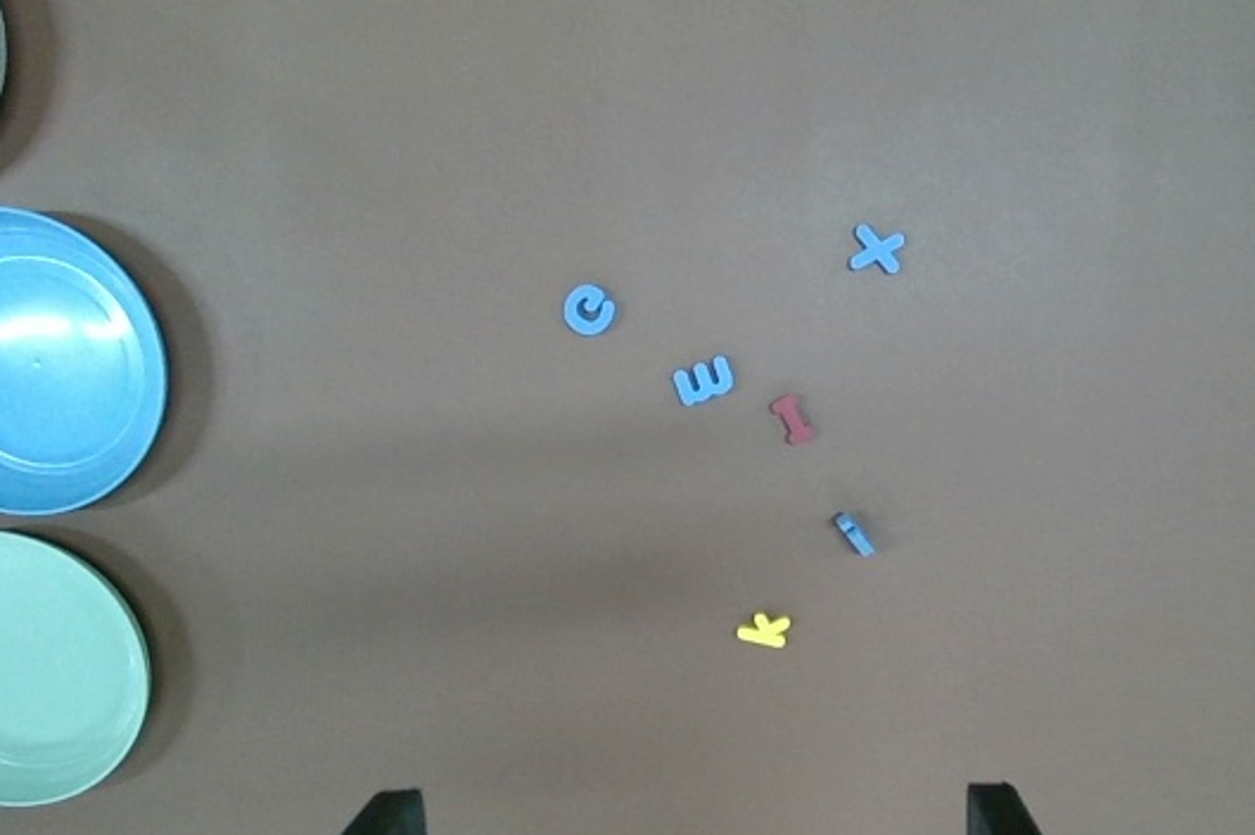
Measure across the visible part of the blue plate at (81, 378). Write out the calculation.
Real span ~ 17.7 cm
Edge pixels: (81, 236), (81, 506)
Span in pixels = 506 - 236 = 270 px
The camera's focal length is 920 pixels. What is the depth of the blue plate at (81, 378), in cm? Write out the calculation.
Depth = focal length * real span / span in pixels = 920 * 17.7 / 270 = 60.3 cm
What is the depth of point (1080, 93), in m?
0.571
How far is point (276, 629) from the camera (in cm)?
64.1
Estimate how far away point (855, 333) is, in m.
0.599
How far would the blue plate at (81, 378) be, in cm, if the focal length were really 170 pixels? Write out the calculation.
Depth = focal length * real span / span in pixels = 170 * 17.7 / 270 = 11.1 cm
